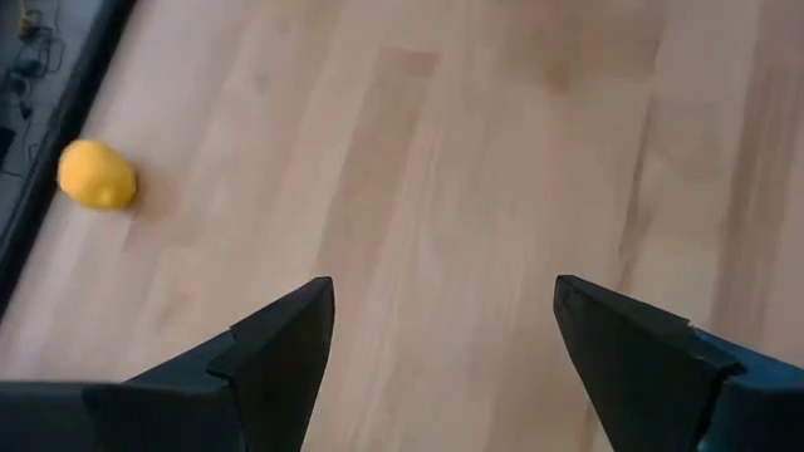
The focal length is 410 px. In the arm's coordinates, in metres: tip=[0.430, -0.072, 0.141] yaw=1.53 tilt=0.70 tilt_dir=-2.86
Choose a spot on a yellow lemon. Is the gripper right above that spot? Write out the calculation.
Yellow lemon: at (96, 173)
Going straight down, the gripper lands at: (485, 332)
Offset right in the image ~ -0.300 m
Offset up in the image ~ 0.127 m
Image right, in the arm's axes = (cos(yaw), sin(yaw)) = (cos(1.53), sin(1.53)) = (0.041, 0.999)
Image up, in the arm's axes = (-sin(yaw), cos(yaw)) = (-0.999, 0.041)
Move = offset right * image right + offset up * image up = -0.300 * (0.041, 0.999) + 0.127 * (-0.999, 0.041) = (-0.139, -0.294) m
New position = tip + move = (0.430, -0.072) + (-0.139, -0.294) = (0.291, -0.366) m
Distance to move = sqrt((-0.139)**2 + (-0.294)**2) = 0.325 m
Lined up (within 0.02 m)? 0.325 >= 0.02, so no
